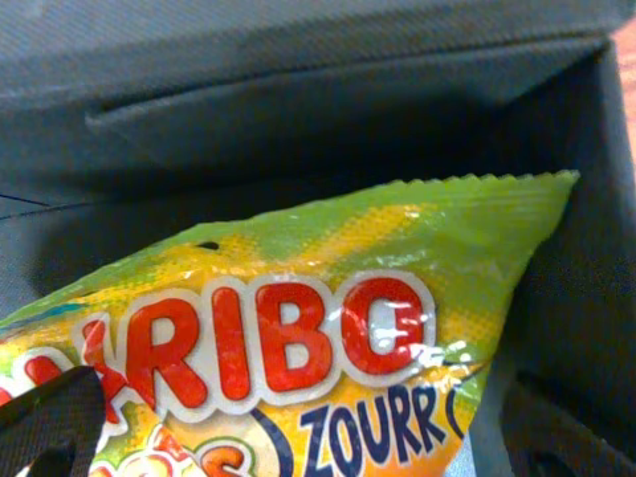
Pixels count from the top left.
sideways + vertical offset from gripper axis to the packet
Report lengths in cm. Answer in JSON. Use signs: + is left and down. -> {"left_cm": 0.2, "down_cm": -1.8}
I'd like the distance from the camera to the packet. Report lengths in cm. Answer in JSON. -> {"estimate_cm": 8.4}
